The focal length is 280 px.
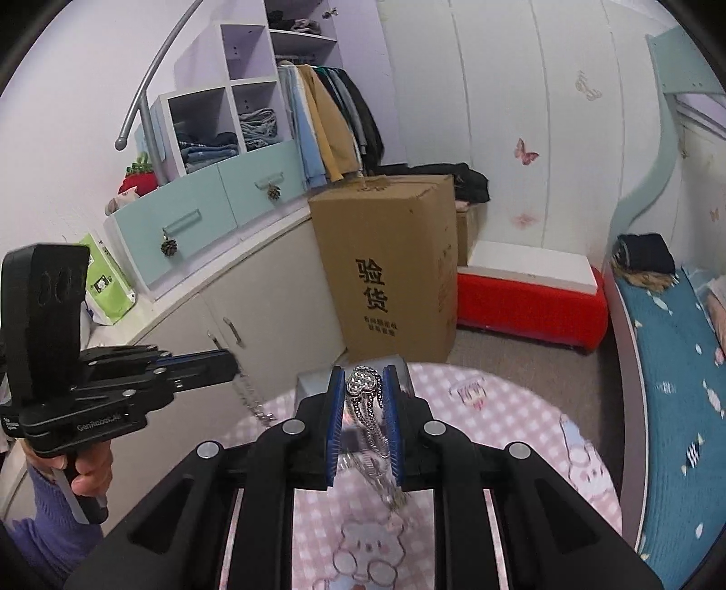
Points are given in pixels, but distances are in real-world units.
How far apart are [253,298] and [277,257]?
163 mm

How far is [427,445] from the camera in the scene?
0.073 metres

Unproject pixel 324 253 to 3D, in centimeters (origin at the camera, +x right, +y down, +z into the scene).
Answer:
(-15.4, -19.3, 106.2)

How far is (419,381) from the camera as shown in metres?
0.394

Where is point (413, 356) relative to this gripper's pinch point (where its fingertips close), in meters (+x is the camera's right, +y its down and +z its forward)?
(0.203, 0.180, 1.016)

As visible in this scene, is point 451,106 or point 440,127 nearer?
point 451,106

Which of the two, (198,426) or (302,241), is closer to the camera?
(198,426)

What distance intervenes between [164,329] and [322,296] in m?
0.664

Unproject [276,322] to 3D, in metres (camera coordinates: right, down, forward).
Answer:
(-0.315, 0.064, 0.965)

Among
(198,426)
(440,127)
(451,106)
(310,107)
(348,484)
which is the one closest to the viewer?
(348,484)

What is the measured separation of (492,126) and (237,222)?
46.98 inches

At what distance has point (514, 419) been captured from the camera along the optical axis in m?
0.306

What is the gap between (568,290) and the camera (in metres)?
0.997

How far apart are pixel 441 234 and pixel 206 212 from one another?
0.764 m

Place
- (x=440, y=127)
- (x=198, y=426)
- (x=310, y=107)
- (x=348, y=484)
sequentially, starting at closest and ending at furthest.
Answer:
(x=348, y=484), (x=198, y=426), (x=310, y=107), (x=440, y=127)

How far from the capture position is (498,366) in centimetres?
119.7

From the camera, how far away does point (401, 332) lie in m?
1.102

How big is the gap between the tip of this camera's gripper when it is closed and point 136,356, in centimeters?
15.4

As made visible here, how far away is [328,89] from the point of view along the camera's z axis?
949mm

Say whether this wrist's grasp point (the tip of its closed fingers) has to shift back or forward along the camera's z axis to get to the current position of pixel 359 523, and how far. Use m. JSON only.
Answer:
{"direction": "forward", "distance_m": 0.111}

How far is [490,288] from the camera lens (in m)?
1.174

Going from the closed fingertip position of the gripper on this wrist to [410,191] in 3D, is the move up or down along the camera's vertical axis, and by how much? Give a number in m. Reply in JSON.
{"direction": "up", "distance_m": 0.373}

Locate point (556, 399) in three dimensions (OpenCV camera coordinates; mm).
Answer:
(836, 415, 965)

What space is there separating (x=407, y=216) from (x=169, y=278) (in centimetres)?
73.5

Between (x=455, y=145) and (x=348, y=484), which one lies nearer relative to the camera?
(x=348, y=484)

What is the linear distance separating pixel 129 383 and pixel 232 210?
86.9cm

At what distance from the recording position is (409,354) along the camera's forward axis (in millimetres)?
1147
